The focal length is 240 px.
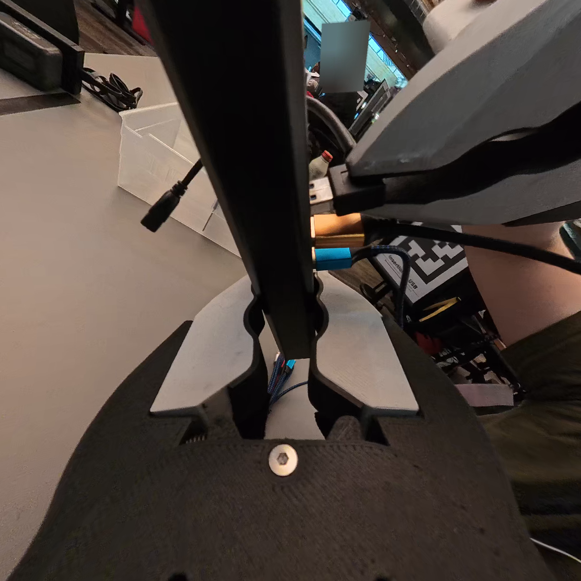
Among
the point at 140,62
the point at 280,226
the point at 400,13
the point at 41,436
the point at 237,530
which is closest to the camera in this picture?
the point at 237,530

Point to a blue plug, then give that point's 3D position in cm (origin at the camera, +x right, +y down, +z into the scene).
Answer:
(333, 258), at (1.7, -1.3, 9.7)

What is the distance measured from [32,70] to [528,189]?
0.627 meters

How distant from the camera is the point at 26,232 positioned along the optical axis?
0.810ft

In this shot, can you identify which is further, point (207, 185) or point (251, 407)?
point (207, 185)

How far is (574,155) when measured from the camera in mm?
68

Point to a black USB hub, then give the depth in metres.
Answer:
[251, 141], 0.048 metres

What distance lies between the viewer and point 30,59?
36.1 centimetres

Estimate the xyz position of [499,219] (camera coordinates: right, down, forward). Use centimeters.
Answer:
(7.3, -2.5, 8.6)

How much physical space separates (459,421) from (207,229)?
0.407 meters

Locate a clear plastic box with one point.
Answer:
(157,151)

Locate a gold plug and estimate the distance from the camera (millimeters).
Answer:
(338, 231), 86 millimeters

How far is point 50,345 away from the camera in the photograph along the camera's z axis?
205mm

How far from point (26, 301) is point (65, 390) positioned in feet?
0.292

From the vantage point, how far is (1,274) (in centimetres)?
21.4

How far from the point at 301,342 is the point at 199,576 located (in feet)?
0.307

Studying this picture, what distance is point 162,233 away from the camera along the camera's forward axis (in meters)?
0.359

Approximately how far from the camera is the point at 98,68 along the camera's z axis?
1.952 feet

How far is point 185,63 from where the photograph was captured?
0.039 meters

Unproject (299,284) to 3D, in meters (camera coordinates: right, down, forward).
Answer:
(0.003, -0.002, 0.090)

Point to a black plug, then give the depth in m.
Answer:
(355, 188), 0.073 m

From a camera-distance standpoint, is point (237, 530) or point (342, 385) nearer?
point (237, 530)
